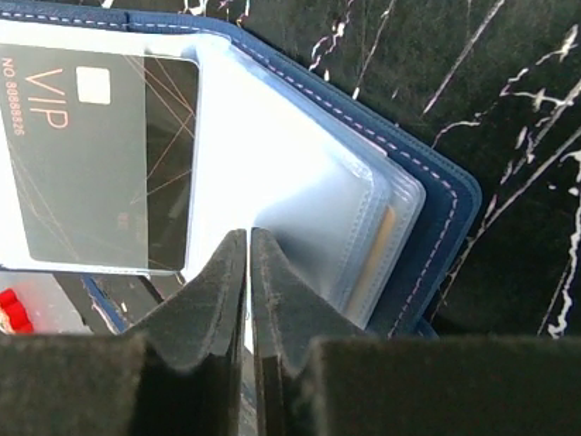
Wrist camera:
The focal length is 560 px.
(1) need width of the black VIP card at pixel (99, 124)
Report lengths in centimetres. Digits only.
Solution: 5
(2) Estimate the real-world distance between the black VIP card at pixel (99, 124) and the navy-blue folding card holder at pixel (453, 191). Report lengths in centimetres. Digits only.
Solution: 10
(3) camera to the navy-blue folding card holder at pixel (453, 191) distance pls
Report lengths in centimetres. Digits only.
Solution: 11
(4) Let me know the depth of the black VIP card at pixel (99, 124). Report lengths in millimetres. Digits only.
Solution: 157
